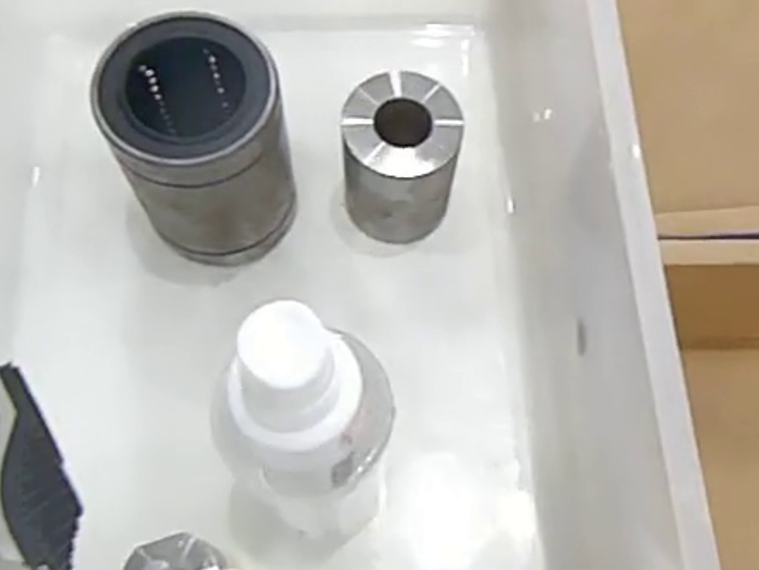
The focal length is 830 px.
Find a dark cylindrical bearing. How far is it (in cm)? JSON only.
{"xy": [188, 99], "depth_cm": 25.9}
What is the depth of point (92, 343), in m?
0.270
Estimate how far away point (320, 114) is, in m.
0.310
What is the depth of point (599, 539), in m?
0.231
